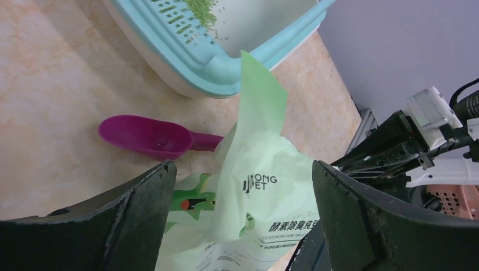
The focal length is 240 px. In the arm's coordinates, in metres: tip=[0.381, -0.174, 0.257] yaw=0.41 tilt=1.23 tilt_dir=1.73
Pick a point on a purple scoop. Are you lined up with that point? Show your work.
Purple scoop: pixel (159, 139)
Going straight down, the gripper lands at: (228, 170)
Gap right in the picture: about 0.010 m (measured parallel to the ground, though from here the point appears left of the landing spot)
Gap up in the picture: about 0.070 m
Picture right, in the arm's axes = (cos(yaw), sin(yaw)) = (cos(0.41), sin(0.41)) = (0.917, 0.399)
Picture up, in the arm's axes = (-sin(yaw), cos(yaw)) = (-0.399, 0.917)
Move = gap right * picture right + gap up * picture up = 0.010 * (0.917, 0.399) + 0.070 * (-0.399, 0.917) = (-0.019, 0.068) m
Goal = tip + move = (0.381, -0.174) + (-0.019, 0.068) = (0.362, -0.106) m
Distance to move = sqrt((-0.019)^2 + 0.068^2) = 0.071 m
Lined up (within 0.02 m)? 0.071 >= 0.02, so no
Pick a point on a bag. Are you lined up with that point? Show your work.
Bag: pixel (243, 214)
Going straight down, the gripper lands at: (228, 170)
Gap right in the picture: about 0.028 m
Gap up in the picture: about -0.029 m
Picture right, in the arm's axes = (cos(yaw), sin(yaw)) = (cos(0.41), sin(0.41)) = (0.917, 0.399)
Picture up, in the arm's axes = (-sin(yaw), cos(yaw)) = (-0.399, 0.917)
Move = gap right * picture right + gap up * picture up = 0.028 * (0.917, 0.399) + (-0.029) * (-0.399, 0.917) = (0.037, -0.015) m
Goal = tip + move = (0.381, -0.174) + (0.037, -0.015) = (0.418, -0.189) m
Distance to move = sqrt(0.037^2 + (-0.015)^2) = 0.040 m
Lined up (within 0.02 m)? 0.040 >= 0.02, so no
